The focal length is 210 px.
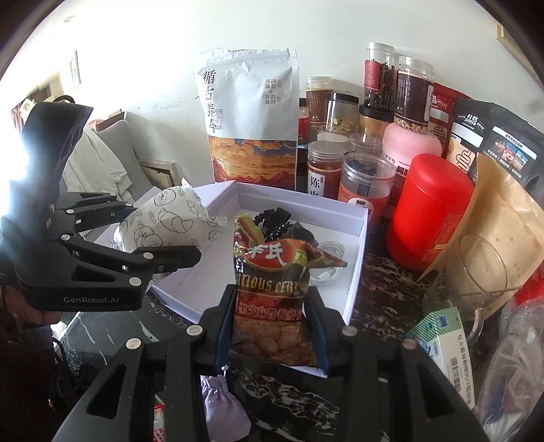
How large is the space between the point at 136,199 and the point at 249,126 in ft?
2.52

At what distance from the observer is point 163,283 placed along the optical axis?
0.24 m

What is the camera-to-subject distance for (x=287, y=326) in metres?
0.10

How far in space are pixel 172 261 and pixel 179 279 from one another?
0.15m

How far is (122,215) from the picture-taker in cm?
15.3

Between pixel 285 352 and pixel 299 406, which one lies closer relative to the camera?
pixel 285 352

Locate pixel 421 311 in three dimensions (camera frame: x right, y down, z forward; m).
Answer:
(0.207, 0.105, 0.217)

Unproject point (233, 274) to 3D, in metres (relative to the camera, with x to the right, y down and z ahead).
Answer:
(-0.051, 0.054, 0.284)

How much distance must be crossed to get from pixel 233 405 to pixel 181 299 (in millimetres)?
158

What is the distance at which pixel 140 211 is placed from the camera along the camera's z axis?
15.1cm

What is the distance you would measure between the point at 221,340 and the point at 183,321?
199mm

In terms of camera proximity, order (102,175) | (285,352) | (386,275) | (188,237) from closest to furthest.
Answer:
(285,352) → (188,237) → (386,275) → (102,175)

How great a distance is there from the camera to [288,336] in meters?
0.09

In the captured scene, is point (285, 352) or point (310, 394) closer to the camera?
point (285, 352)

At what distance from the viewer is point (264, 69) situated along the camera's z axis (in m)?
0.23

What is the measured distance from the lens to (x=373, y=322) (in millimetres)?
220

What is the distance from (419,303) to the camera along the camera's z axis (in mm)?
227

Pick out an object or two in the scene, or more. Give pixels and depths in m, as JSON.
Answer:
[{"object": "white box", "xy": [306, 201], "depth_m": 0.322}, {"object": "brown cereal sachet", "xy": [272, 292], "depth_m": 0.099}, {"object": "bread packet", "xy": [167, 221], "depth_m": 0.139}, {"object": "counter", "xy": [391, 306], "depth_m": 0.232}, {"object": "red canister", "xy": [425, 211], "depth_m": 0.203}]
